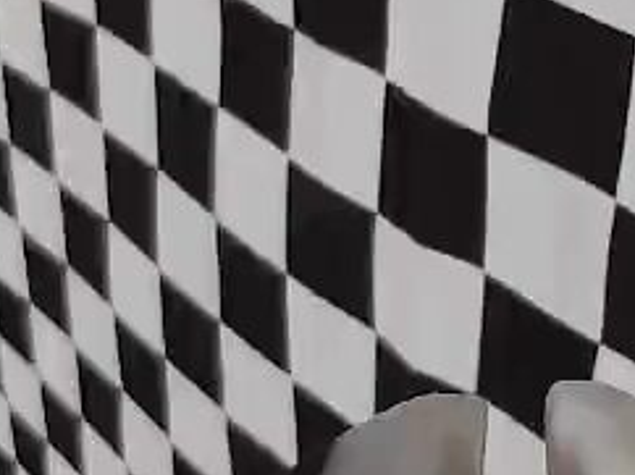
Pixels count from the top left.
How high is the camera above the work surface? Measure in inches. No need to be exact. approx. 5 inches
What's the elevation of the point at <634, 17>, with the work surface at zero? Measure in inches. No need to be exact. approx. 0 inches
